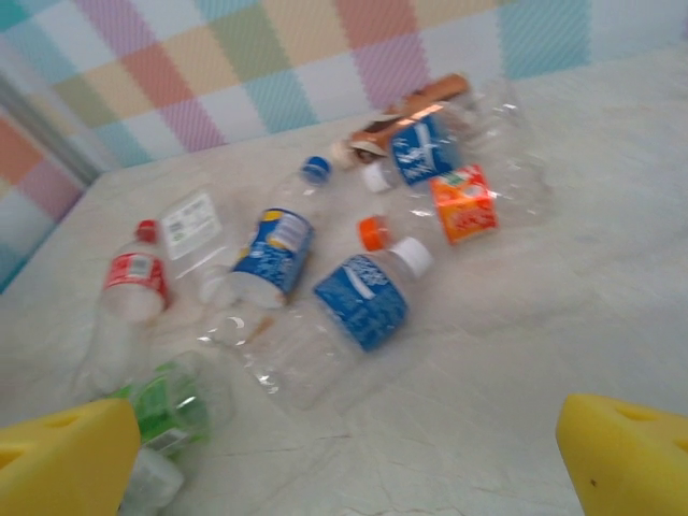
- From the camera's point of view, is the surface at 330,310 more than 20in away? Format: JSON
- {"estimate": false}
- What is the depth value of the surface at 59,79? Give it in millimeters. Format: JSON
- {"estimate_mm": 681}
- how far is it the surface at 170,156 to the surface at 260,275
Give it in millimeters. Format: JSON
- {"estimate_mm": 510}
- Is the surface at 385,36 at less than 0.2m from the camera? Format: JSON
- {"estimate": false}
